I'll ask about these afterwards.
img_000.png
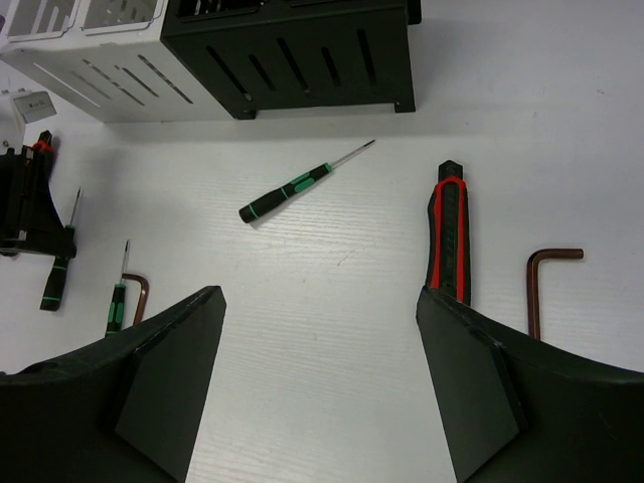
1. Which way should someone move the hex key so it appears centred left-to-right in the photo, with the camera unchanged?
Left
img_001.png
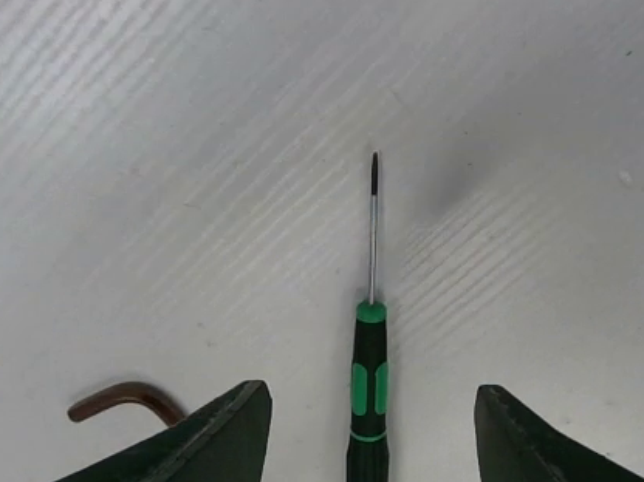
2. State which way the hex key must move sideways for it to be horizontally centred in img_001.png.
Right
